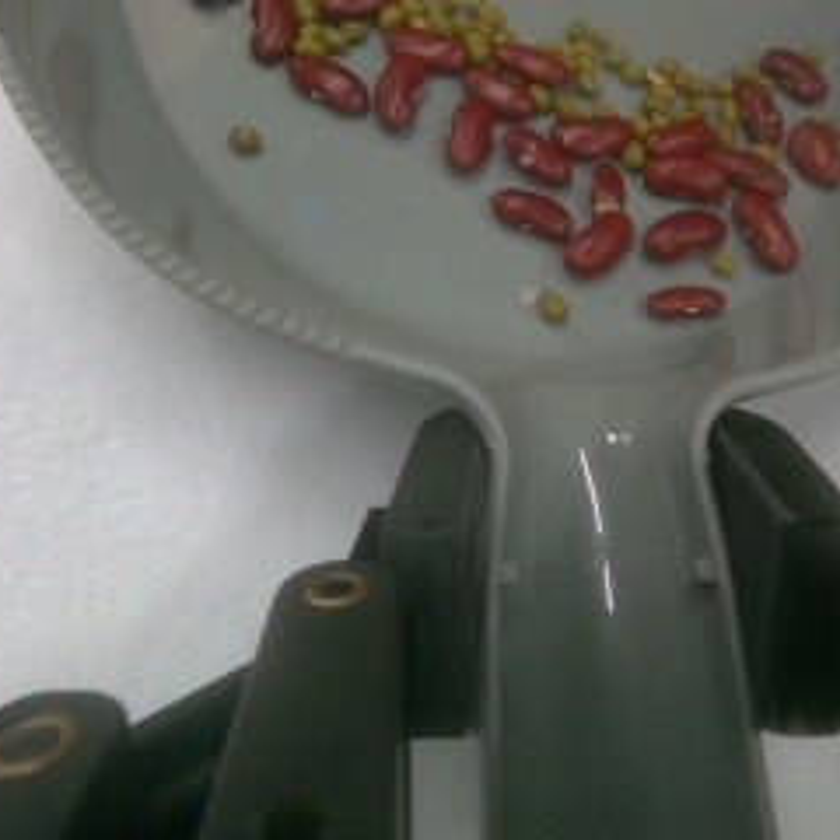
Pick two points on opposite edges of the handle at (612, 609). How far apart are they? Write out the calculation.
Physical size ~ 2.5 cm
Edges: (488, 609), (733, 609)
Apparent size = 733 - 488 = 245 px
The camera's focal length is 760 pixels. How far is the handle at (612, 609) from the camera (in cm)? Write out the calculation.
Depth = focal length * physical size / apparent size = 760 * 2.5 / 245 = 7.8 cm
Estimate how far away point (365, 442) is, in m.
0.124
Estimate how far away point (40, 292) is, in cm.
12.3
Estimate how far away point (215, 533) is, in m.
0.114
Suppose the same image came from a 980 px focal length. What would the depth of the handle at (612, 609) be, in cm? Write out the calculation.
Depth = focal length * physical size / apparent size = 980 * 2.5 / 245 = 10.0 cm
